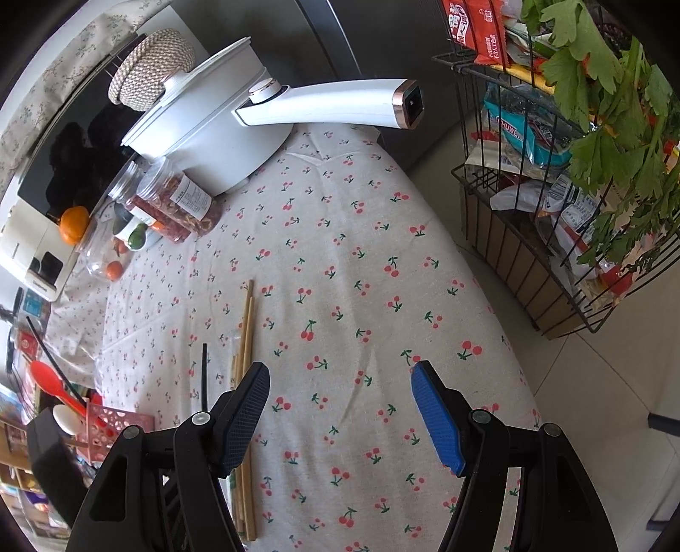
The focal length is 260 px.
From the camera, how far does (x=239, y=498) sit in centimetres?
17.0

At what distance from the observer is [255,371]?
0.104m

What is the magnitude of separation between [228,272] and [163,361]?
0.145 metres

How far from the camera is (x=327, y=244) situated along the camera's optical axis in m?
0.238

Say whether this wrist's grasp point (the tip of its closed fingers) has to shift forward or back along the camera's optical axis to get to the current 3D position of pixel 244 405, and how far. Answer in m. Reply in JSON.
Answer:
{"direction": "back", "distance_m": 0.044}

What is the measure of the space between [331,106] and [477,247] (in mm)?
372

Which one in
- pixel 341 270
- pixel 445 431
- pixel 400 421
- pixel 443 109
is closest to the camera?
pixel 445 431

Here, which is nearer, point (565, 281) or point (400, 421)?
point (400, 421)

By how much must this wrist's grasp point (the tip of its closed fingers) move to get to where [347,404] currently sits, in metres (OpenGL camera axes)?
(0.002, -0.039, -0.049)

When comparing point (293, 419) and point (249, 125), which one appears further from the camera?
point (249, 125)

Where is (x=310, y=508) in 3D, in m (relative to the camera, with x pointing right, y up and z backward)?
(-0.025, -0.161, -0.153)

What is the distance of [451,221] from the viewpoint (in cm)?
52.9

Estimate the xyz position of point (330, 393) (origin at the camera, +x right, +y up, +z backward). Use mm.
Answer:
(-9, -71, -186)

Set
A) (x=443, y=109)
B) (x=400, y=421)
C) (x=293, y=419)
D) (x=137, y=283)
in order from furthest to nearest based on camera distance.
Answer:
(x=443, y=109) > (x=137, y=283) > (x=293, y=419) > (x=400, y=421)

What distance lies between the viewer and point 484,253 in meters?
0.419

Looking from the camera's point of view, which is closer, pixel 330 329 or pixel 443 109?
pixel 330 329

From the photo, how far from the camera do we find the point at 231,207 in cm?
31.8

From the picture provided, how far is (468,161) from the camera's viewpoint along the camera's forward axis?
274 mm

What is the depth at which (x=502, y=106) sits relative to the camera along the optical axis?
0.535 feet

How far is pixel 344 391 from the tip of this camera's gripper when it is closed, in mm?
62

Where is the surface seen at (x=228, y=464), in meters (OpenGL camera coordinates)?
(-0.035, -0.051, -0.064)

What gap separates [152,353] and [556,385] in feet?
2.184

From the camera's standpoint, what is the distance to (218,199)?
0.339 m

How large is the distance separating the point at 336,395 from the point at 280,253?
14.8cm

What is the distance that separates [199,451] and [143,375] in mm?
327

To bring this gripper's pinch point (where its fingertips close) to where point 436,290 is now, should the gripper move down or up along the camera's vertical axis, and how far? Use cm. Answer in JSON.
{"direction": "up", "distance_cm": 4.3}

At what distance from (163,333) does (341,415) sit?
0.857 ft
